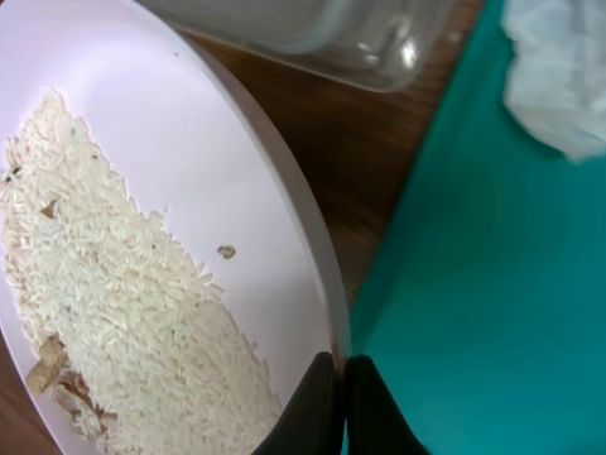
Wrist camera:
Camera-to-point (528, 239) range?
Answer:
21.6 cm.
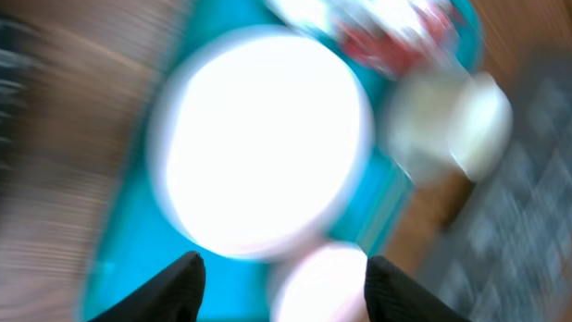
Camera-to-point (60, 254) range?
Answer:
20.4 cm.
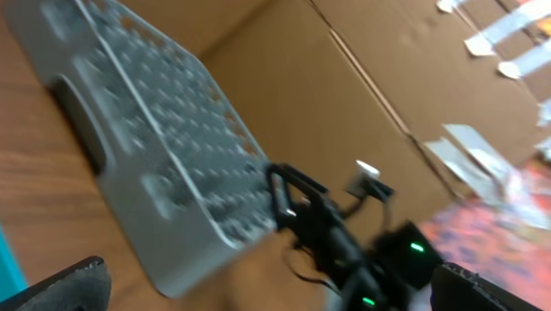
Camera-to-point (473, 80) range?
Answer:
88.7 cm.
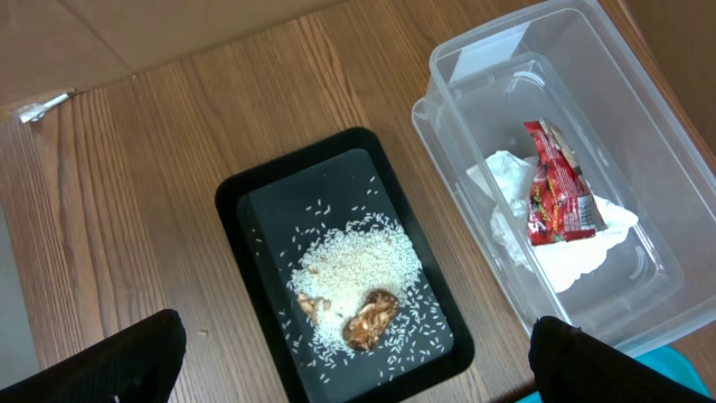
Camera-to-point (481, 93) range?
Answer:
44.7 cm.
